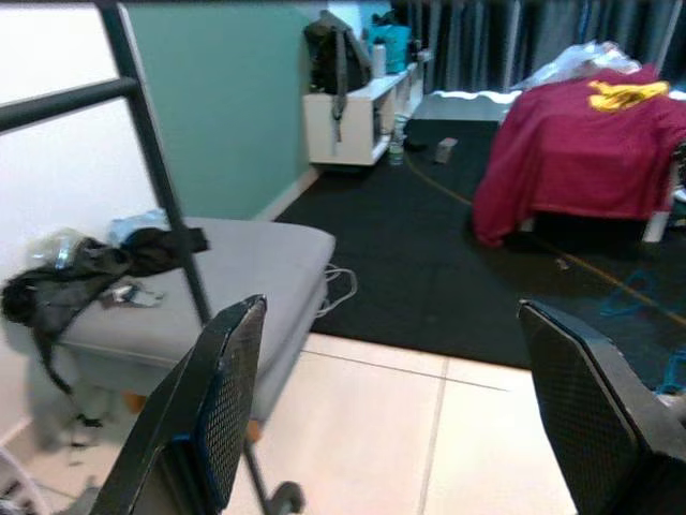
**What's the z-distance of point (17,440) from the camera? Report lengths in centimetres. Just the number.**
84.6

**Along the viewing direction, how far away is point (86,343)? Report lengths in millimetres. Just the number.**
804

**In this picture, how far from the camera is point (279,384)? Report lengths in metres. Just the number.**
0.796

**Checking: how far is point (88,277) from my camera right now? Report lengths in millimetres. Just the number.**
849

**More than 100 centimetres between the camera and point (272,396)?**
no

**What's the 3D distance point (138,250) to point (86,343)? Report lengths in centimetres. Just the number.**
20.9

